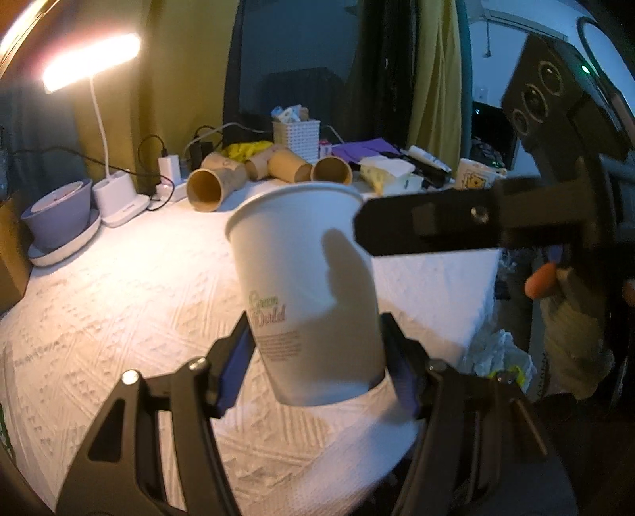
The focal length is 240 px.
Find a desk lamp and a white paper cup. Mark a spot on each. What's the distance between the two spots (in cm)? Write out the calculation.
Desk lamp: at (120, 203), depth ≈ 34.8 cm
White paper cup: at (305, 276), depth ≈ 8.6 cm
Difference across the image ≈ 39.0 cm
Depth difference = 34.8 − 8.6 = 26.2 cm
Straight-line distance = √(difference across the image² + depth difference²) = √(39.0² + 26.2²) = 47.0 cm
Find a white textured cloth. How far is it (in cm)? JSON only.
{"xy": [146, 298], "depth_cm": 20.6}
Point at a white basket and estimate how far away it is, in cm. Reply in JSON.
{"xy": [301, 137], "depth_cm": 56.3}
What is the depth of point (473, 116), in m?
1.36
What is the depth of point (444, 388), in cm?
6.1
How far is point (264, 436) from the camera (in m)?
0.12
